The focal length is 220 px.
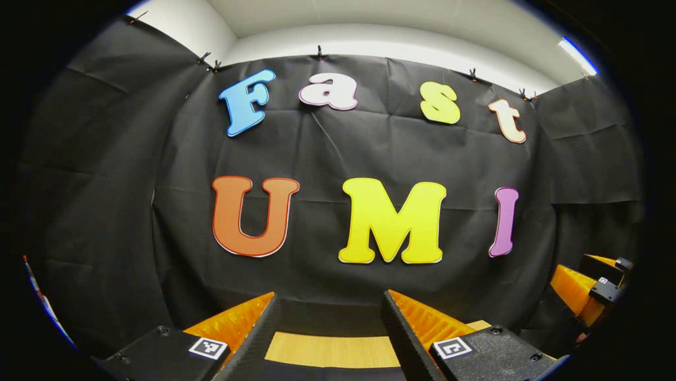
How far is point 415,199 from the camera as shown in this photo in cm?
58.8

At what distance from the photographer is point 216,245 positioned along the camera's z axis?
22.21 inches

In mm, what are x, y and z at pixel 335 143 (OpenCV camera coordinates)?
(-8, -158, 616)

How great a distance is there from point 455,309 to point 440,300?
9.4cm

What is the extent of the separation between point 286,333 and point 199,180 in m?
0.653

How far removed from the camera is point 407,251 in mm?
565

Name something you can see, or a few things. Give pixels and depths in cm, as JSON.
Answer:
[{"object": "tabletop", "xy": [330, 350], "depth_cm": 46.4}]

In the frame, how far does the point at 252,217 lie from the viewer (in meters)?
0.580

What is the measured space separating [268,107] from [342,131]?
11.04 inches

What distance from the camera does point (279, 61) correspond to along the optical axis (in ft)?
2.280

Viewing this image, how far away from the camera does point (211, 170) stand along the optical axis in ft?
2.011

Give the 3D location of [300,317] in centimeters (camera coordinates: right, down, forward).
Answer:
(-11.6, 44.3, 54.0)

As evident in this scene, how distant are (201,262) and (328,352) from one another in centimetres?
51.7

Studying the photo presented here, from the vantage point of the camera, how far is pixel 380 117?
2.084 ft

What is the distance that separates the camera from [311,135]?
623 millimetres
